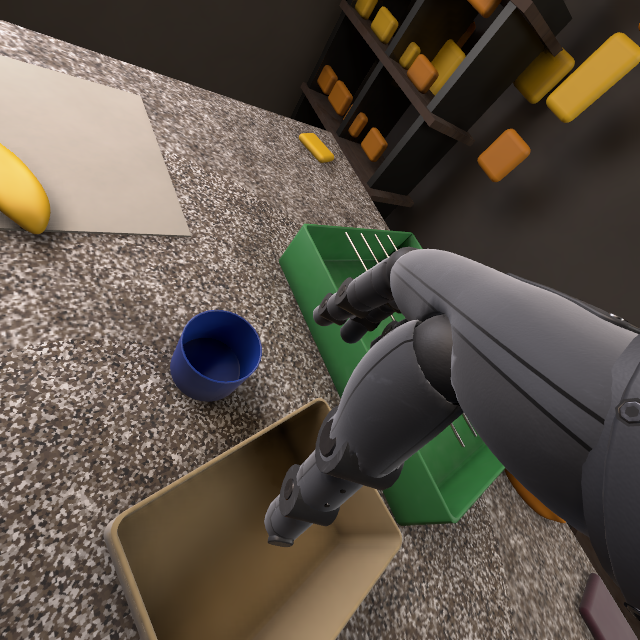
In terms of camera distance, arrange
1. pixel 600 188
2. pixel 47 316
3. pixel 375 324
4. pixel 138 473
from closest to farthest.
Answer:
pixel 375 324 → pixel 138 473 → pixel 47 316 → pixel 600 188

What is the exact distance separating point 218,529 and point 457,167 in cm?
188.5

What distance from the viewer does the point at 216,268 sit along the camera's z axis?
26.47 inches

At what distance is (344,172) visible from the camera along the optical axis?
3.985 feet

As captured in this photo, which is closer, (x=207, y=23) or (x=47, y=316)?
(x=47, y=316)

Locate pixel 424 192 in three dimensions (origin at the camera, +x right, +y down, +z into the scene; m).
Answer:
(0.607, -0.741, 1.860)

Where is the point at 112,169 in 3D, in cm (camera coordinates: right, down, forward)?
(-42.2, -30.6, 65.0)

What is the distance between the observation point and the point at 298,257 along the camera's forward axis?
0.715m

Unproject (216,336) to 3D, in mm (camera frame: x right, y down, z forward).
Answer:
(-187, 30, 578)

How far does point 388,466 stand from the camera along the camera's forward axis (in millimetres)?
97

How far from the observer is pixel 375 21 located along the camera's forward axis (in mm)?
1495

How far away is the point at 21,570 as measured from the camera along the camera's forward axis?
1.114 feet

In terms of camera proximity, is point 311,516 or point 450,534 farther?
point 450,534

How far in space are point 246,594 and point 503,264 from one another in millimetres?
1674

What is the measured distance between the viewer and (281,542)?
0.425 ft

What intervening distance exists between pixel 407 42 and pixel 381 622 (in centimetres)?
193.7

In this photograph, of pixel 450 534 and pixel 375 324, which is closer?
pixel 375 324

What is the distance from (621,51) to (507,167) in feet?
1.348

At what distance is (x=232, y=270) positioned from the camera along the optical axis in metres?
0.692

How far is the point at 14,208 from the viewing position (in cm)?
47.6

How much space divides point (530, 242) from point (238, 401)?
155.1 centimetres

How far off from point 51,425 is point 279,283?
18.65 inches

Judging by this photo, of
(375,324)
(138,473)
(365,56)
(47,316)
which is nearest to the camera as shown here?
(375,324)
